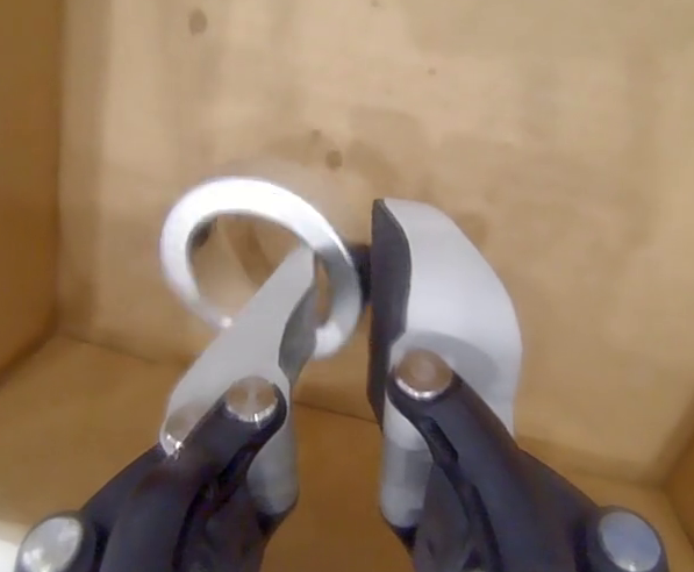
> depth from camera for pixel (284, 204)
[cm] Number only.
13.7
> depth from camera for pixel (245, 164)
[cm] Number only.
14.9
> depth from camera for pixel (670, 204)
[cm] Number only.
14.1
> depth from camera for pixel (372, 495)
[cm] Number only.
15.2
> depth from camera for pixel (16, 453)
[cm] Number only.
13.5
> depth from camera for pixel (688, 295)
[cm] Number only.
15.2
